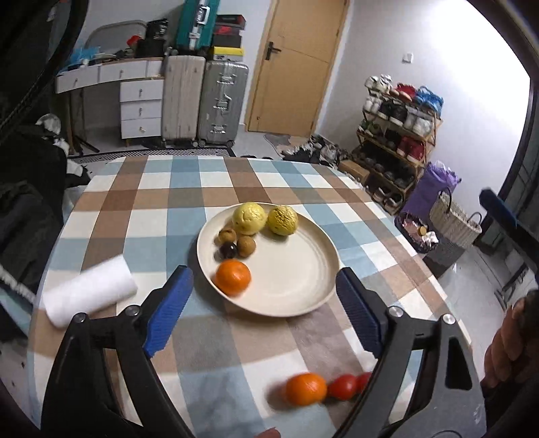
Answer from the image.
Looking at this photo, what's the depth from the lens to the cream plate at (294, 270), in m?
Approx. 0.327 m
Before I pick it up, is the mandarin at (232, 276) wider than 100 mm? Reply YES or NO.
NO
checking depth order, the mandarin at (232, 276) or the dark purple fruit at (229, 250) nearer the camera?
The mandarin
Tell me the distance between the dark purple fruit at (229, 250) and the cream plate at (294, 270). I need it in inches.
Approx. 4.4 in
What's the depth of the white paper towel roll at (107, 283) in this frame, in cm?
Approx. 18.8 cm
